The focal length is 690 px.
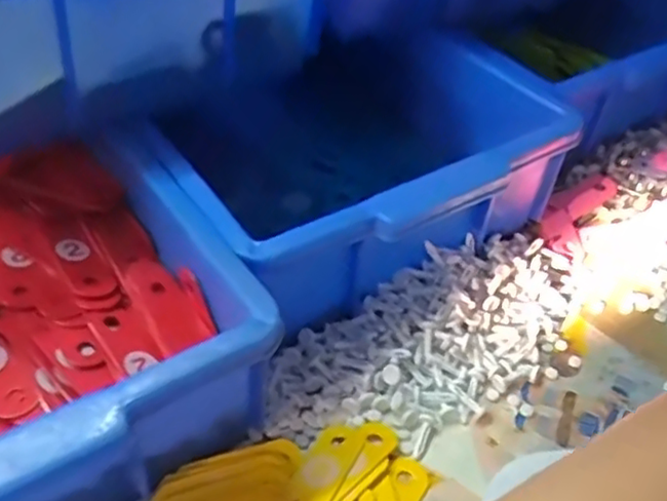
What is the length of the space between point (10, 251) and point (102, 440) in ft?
0.565

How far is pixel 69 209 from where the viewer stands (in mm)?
396

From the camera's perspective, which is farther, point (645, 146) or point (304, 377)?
point (645, 146)

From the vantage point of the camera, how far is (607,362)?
1.353ft

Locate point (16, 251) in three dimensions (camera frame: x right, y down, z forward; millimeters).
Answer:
(-173, 0, 377)

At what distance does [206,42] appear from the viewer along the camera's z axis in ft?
1.280

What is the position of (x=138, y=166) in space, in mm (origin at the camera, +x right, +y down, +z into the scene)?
(-103, -44, 365)

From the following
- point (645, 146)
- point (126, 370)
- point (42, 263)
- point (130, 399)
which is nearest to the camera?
point (130, 399)

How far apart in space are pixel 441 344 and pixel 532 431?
0.223ft

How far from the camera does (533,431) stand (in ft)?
1.229

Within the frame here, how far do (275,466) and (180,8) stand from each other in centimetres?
24.0

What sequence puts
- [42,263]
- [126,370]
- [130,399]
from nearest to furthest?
[130,399] < [126,370] < [42,263]

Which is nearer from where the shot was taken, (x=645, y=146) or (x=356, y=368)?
(x=356, y=368)

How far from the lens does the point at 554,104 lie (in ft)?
1.442

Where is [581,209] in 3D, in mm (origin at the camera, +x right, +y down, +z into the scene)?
(187, -31, 522)

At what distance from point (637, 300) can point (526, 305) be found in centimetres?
8.6

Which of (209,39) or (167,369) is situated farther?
(209,39)

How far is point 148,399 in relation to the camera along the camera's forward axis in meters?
0.264

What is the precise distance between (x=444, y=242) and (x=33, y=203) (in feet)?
0.820

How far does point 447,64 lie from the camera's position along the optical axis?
0.489 metres

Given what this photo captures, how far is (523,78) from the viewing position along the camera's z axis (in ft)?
1.523

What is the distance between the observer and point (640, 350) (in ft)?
1.411

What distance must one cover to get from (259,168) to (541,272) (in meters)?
0.208
